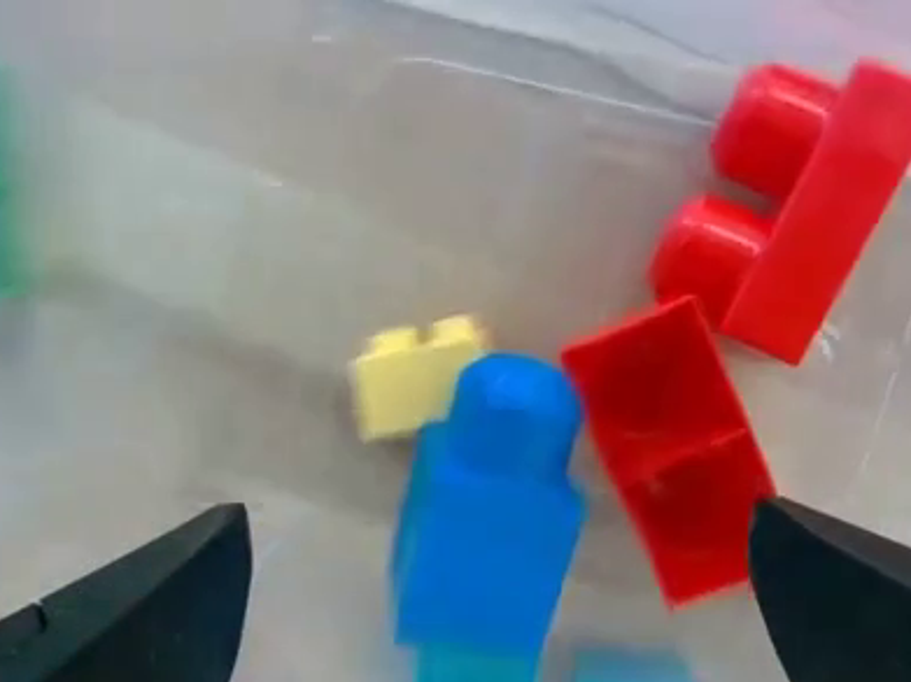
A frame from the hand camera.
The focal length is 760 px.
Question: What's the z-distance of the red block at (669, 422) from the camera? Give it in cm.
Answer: 16.9 centimeters

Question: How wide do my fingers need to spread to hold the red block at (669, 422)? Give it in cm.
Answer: 3.2 centimeters

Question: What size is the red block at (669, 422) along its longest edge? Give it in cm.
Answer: 6.3 centimeters

